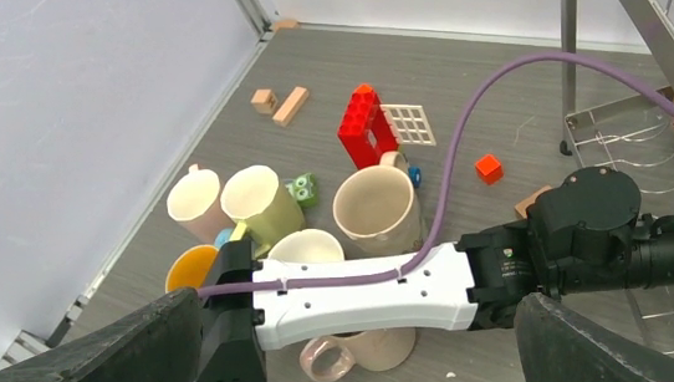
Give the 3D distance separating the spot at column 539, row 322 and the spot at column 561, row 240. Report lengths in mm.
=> 293
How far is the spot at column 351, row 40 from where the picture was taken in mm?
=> 993
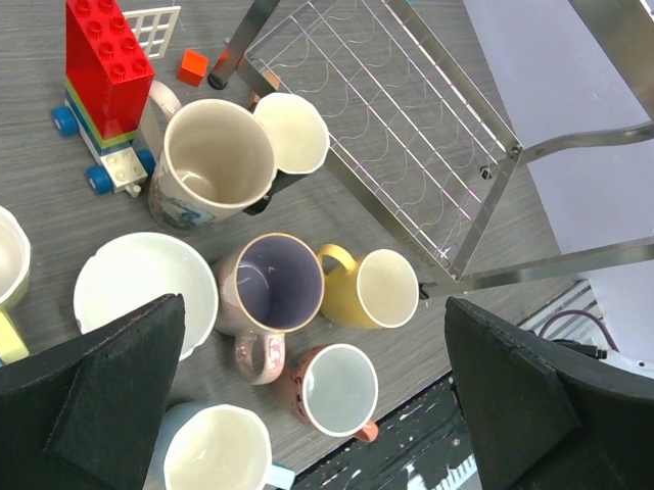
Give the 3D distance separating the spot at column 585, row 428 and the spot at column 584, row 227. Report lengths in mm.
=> 839
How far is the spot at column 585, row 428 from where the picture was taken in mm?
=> 70
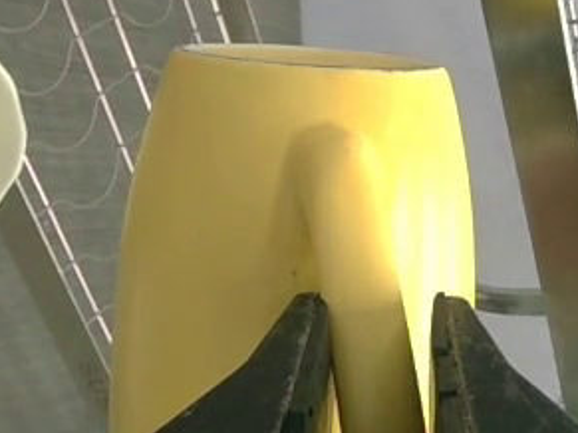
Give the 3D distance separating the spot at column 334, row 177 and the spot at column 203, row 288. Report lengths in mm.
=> 36
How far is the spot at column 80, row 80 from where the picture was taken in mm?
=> 596
